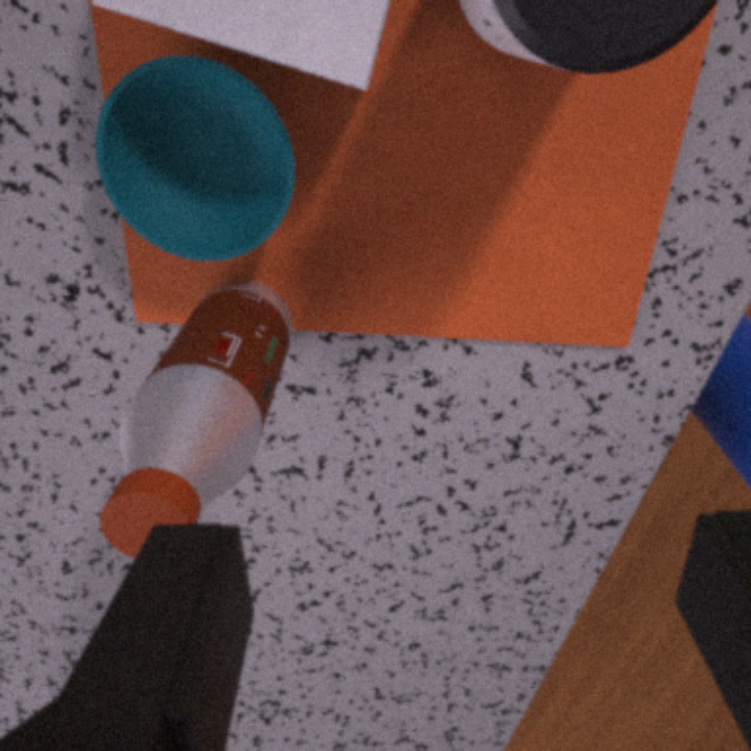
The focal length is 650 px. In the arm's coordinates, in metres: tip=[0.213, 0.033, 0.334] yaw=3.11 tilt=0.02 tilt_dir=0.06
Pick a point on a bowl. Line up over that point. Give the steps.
Bowl: pixel (194, 159)
Where the gripper would land: (414, 177)
Offset right in the picture ≈ -0.105 m
Offset up in the picture ≈ 0.012 m
Picture right, in the arm's axes = (cos(yaw), sin(yaw)) = (cos(3.11), sin(3.11)) = (-1.000, 0.032)
Picture up, in the arm's axes = (-sin(yaw), cos(yaw)) = (-0.032, -1.000)
Move = offset right * picture right + offset up * picture up = -0.105 * (-1.000, 0.032) + 0.012 * (-0.032, -1.000) = (0.105, -0.015) m
New position = tip + move = (0.213, 0.033) + (0.105, -0.015) = (0.318, 0.018) m
Length of the move = sqrt(0.105^2 + (-0.015)^2) = 0.106 m
Lined up to begin with (within 0.02 m)? 0.106 >= 0.02, so no
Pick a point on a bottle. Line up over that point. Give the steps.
Bottle: pixel (198, 411)
Where the gripper would land: (414, 177)
Offset right in the picture ≈ -0.083 m
Offset up in the picture ≈ -0.058 m
Picture right, in the arm's axes = (cos(yaw), sin(yaw)) = (cos(3.11), sin(3.11)) = (-1.000, 0.032)
Picture up, in the arm's axes = (-sin(yaw), cos(yaw)) = (-0.032, -1.000)
Move = offset right * picture right + offset up * picture up = -0.083 * (-1.000, 0.032) + (-0.058) * (-0.032, -1.000) = (0.085, 0.055) m
New position = tip + move = (0.213, 0.033) + (0.085, 0.055) = (0.298, 0.088) m
Length of the move = sqrt(0.085^2 + 0.055^2) = 0.101 m
Lined up to begin with (within 0.02 m)? 0.101 >= 0.02, so no
